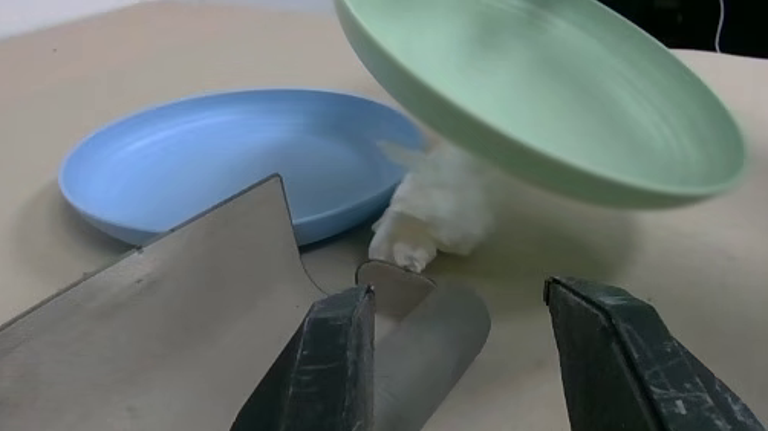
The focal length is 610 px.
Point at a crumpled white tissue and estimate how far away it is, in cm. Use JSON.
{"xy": [435, 205], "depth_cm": 26.8}
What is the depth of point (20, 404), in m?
0.155
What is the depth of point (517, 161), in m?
0.205
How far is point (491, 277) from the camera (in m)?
0.263
